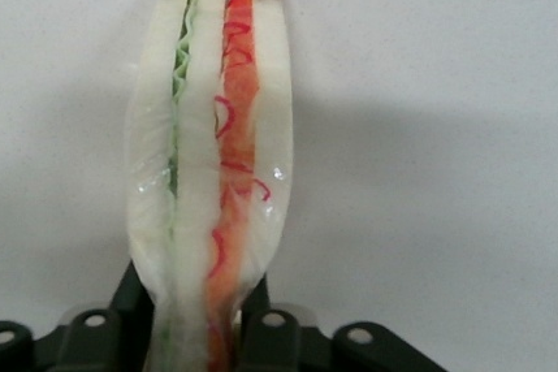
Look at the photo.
What's the forward offset of the tray at pixel (467,126) from the fingertips along the tool axis? Round it. -> 5 centimetres.
relative position of the sandwich at pixel (211,190) wrt fingertips in gripper coords
Round it. -> Right: 0 centimetres, up: 4 centimetres and back: 2 centimetres.
Sideways adjustment for the tray at pixel (467,126)? Round it. -> Right: 11 centimetres.
Using the camera on my hand, how far up or down is the tray at pixel (467,126) from where I point? Round it. -> Up: 4 centimetres.
